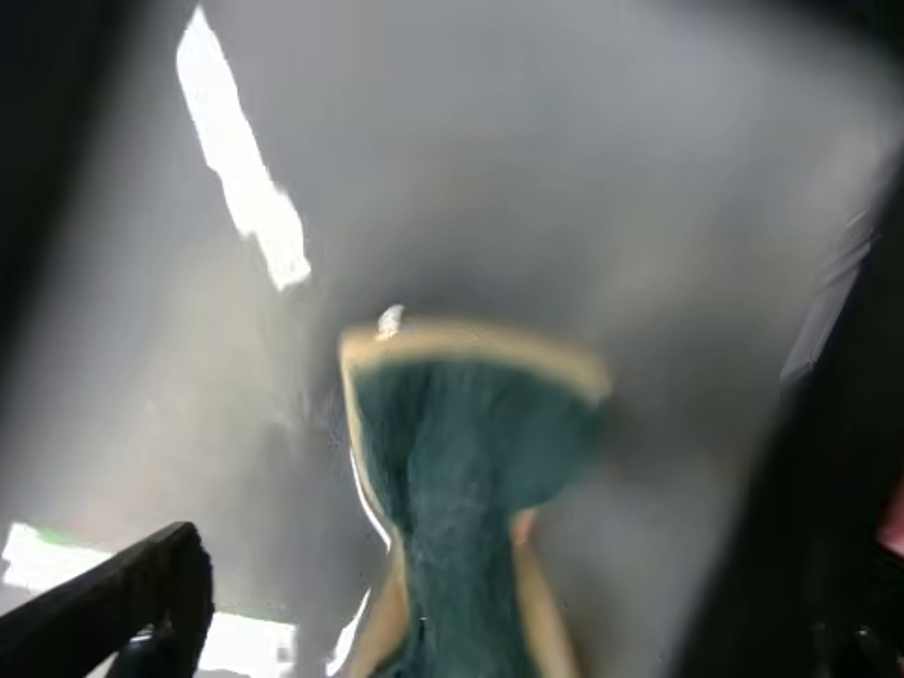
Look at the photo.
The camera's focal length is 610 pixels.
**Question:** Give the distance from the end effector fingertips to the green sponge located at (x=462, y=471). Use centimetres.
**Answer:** 2

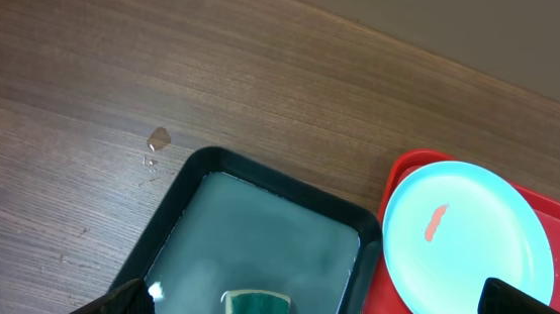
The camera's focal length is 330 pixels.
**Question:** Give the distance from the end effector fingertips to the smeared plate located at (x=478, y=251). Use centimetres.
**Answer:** 31

